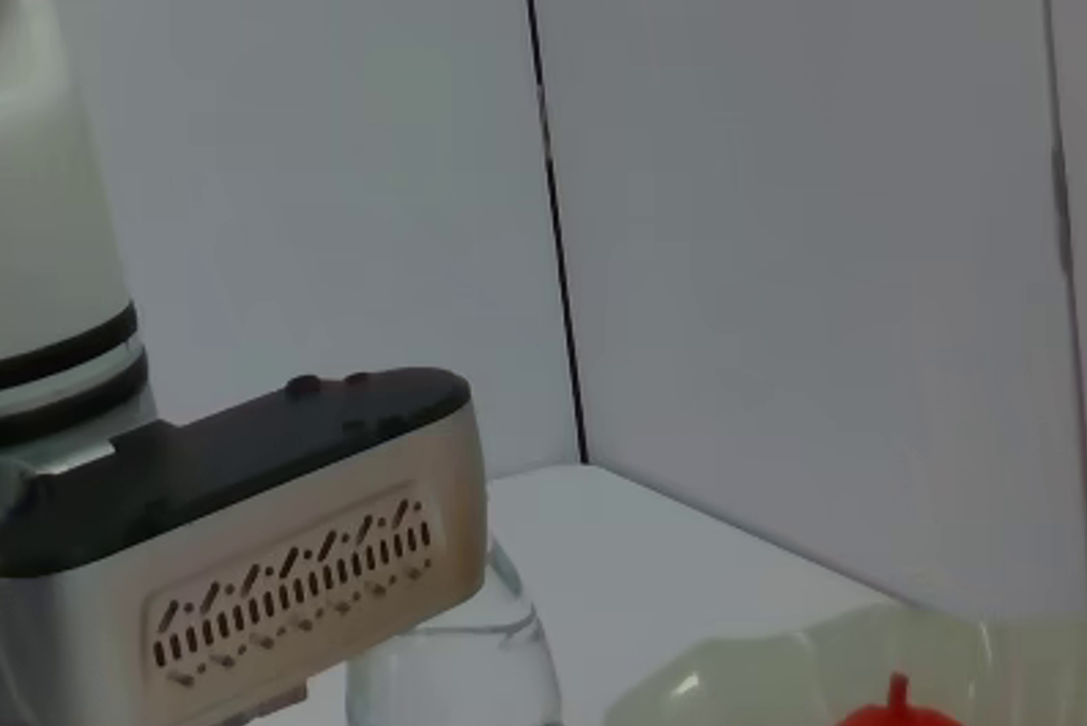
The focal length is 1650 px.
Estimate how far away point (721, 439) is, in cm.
86.9
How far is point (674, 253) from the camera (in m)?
0.882
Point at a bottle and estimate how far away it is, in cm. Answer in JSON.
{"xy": [453, 702], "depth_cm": 44.4}
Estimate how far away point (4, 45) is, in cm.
35.5
